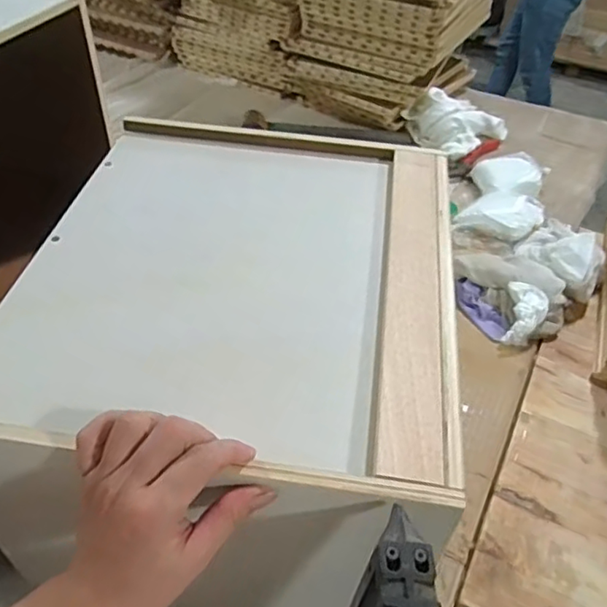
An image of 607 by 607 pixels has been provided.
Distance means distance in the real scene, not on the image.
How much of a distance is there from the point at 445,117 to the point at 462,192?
16.4cm

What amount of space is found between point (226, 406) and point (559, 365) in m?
0.51

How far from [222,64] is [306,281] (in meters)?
0.98

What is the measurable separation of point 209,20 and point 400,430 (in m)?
1.17

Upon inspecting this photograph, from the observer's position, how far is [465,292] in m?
0.83

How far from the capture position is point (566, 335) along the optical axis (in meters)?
0.82

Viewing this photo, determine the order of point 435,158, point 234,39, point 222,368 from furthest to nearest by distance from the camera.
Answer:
point 234,39, point 435,158, point 222,368

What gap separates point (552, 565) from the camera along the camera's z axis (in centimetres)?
58.3

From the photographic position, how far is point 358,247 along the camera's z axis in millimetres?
510

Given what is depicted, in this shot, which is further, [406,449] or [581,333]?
[581,333]

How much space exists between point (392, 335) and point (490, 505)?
31.3 centimetres

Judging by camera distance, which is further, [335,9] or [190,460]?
[335,9]

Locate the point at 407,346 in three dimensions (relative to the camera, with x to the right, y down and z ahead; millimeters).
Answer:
(73, 30, 413)

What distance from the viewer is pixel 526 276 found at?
2.647 feet

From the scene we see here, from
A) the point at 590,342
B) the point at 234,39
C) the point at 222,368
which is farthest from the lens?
the point at 234,39

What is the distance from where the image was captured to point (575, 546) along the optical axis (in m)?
0.60

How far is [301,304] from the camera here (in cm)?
47.4

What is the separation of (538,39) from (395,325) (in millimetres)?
2351

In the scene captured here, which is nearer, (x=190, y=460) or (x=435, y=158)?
(x=190, y=460)

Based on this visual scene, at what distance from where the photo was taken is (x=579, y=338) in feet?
2.65

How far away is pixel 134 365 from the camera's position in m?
0.45

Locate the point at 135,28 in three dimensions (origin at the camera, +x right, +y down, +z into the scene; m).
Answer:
(-0.396, -0.647, 1.377)

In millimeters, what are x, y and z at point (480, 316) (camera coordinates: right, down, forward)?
(246, 19, 814)
